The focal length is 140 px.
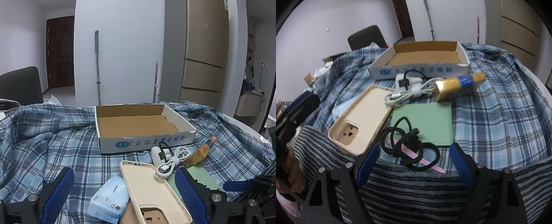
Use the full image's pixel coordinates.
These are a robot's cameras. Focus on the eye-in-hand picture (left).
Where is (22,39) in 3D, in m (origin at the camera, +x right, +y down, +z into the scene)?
(-2.156, -1.541, 1.774)

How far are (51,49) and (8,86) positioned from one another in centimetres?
335.4

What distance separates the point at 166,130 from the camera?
1.326 feet

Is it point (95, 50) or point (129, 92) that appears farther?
point (129, 92)

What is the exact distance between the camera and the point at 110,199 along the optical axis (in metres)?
0.149

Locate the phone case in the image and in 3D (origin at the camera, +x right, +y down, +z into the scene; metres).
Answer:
[155, 197], at (0.026, 0.119, 0.171)

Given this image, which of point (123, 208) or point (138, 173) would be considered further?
point (138, 173)

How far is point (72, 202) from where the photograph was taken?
16.4 cm

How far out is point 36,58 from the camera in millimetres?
2587

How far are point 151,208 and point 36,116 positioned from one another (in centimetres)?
32.5

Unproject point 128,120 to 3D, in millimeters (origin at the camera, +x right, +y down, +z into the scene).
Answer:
(-29, 26, 438)

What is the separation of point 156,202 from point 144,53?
148.8 centimetres

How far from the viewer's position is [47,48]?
3121 mm

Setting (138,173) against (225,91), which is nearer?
(138,173)

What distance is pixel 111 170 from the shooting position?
0.243 metres

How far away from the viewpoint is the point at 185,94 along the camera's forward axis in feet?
3.927

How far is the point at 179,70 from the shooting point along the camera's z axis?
119.0cm

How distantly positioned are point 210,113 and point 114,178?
0.401m
